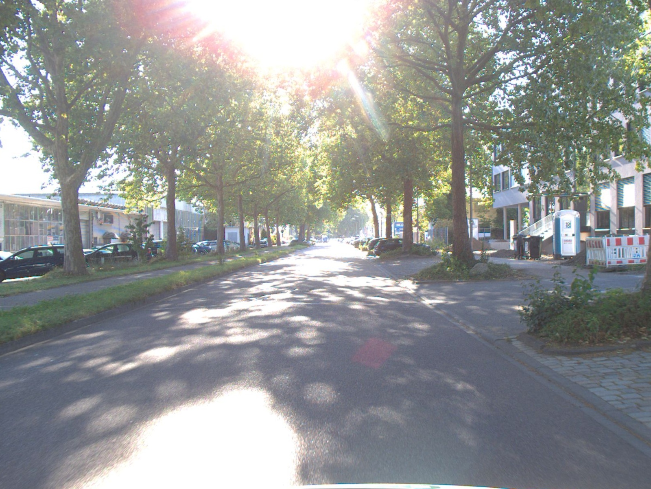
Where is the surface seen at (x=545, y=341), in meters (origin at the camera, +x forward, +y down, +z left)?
(8.93, 1.27, -3.03)

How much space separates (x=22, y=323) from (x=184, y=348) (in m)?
3.47

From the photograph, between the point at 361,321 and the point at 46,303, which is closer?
the point at 361,321

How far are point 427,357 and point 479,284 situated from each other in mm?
12938

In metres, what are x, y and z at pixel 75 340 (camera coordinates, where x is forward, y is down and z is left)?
(10.90, 1.49, 4.07)

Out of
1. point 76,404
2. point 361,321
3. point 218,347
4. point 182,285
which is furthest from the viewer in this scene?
point 182,285

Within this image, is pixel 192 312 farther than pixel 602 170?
No

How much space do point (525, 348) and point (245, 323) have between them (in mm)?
5209

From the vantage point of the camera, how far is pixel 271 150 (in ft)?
166

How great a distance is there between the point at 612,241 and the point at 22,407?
19.7 meters

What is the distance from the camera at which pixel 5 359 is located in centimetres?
932

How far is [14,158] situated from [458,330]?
82.9ft

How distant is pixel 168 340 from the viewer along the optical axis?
10.3 m

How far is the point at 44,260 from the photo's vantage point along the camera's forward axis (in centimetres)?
3019

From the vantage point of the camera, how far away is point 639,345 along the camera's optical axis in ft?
27.2

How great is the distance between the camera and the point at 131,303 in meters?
16.5

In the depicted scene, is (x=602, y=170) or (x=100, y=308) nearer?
(x=100, y=308)

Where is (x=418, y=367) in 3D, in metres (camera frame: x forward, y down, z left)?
(7.91, 1.41, -1.13)

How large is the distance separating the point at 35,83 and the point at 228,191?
3982 cm

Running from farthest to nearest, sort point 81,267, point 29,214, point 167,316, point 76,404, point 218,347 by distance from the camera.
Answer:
1. point 29,214
2. point 81,267
3. point 167,316
4. point 218,347
5. point 76,404

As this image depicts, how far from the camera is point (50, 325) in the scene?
1187 centimetres

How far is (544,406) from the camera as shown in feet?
19.8

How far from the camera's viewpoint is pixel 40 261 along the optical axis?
3017 centimetres
